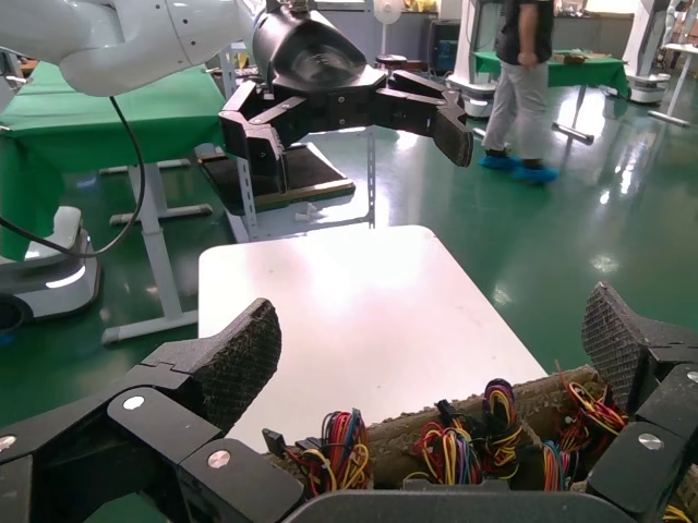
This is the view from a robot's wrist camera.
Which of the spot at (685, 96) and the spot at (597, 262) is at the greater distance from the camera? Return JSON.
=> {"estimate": "spot at (685, 96)"}
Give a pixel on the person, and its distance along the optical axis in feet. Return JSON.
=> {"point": [521, 76], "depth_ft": 10}
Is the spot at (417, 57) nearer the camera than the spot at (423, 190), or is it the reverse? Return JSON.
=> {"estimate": "spot at (423, 190)"}
